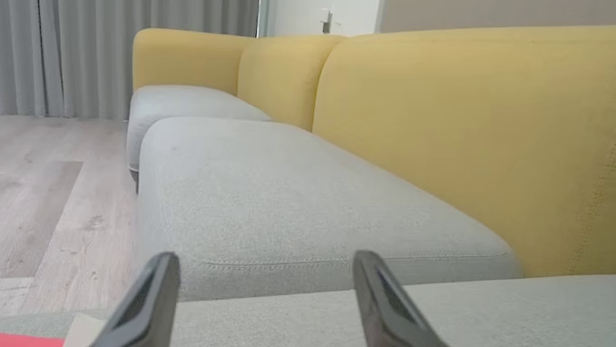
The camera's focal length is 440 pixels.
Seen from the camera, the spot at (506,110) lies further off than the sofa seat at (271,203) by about 15.3 cm.
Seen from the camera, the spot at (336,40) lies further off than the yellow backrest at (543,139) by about 92.3 cm.
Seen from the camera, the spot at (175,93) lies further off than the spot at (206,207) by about 148.0 cm.
